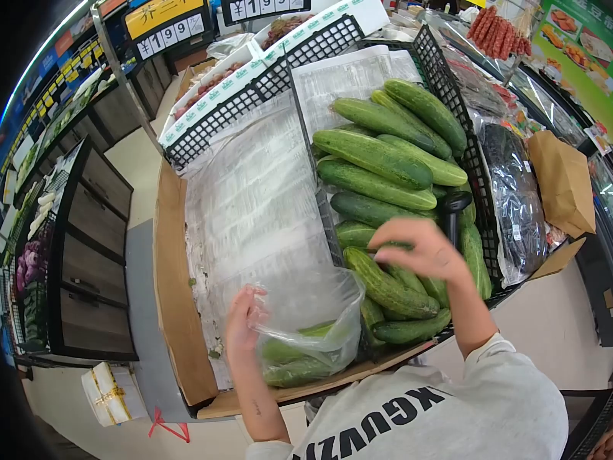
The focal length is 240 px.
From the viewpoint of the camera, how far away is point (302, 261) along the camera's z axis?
1.635 feet

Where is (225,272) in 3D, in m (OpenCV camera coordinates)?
(-0.209, 0.106, 0.577)

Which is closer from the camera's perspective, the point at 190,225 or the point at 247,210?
the point at 247,210

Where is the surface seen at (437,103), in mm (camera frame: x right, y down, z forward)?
(265, -273, 389)

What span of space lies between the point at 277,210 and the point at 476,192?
0.480 metres

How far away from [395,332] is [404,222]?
0.261 m

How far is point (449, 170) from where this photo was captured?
1.349 ft

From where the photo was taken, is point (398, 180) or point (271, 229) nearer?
point (398, 180)

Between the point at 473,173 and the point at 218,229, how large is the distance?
68.4cm

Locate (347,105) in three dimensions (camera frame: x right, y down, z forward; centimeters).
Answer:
(7.3, -24.7, 41.5)

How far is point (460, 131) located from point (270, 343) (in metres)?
0.592

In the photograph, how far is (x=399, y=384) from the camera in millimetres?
273

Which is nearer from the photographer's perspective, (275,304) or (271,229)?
(275,304)

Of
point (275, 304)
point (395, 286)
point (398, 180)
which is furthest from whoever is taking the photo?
point (275, 304)

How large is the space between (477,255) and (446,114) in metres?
0.312

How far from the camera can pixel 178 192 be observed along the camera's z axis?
72.5 cm

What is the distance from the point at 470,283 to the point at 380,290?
173mm

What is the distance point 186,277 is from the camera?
2.004 ft

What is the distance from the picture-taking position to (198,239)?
26.38 inches

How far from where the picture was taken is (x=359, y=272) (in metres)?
0.397

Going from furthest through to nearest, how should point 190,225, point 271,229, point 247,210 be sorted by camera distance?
1. point 190,225
2. point 247,210
3. point 271,229

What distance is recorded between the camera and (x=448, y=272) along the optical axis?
24.4cm

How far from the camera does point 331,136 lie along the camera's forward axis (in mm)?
395
